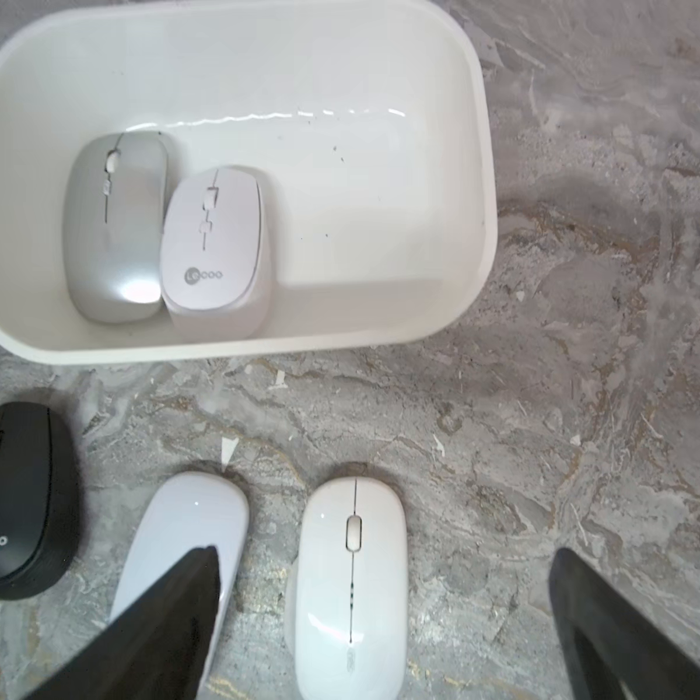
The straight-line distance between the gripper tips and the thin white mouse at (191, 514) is 6.4 inches.
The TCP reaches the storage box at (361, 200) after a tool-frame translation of 0.6 inches left, 2.1 inches up and 7.8 inches forward.
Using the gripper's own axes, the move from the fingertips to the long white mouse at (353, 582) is 0.6 inches left, 4.0 inches down and 2.5 inches forward.
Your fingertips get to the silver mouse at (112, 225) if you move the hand 6.2 inches left, 1.8 inches up and 6.6 inches forward.
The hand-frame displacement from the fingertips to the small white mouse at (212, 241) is 3.8 inches left, 1.5 inches up and 6.0 inches forward.
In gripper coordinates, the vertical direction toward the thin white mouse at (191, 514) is down.
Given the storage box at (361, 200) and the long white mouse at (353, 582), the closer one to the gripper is the long white mouse.
